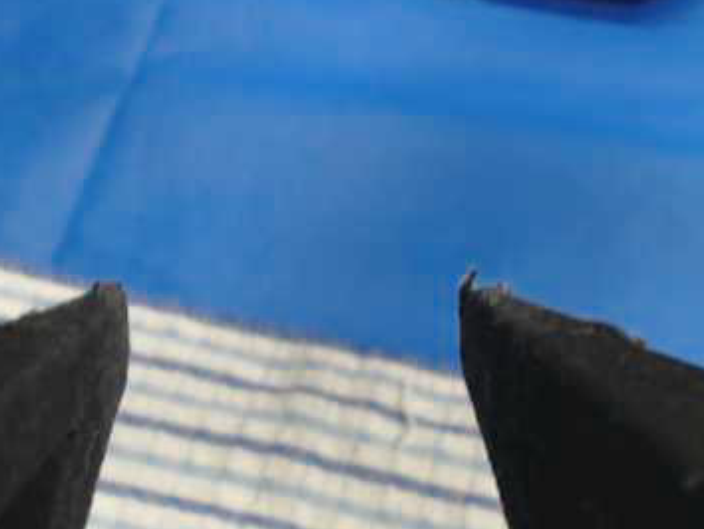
Euclidean the spot at (x=645, y=68)–the spot at (x=241, y=50) (cm): 19
Euclidean the spot at (x=374, y=380)–the spot at (x=655, y=82) (cm): 24
Euclidean the spot at (x=625, y=358)–the spot at (x=354, y=331) (cm): 36
depth reading for the spot at (x=625, y=358) (cm): 12
the spot at (x=354, y=331) depth (cm): 47
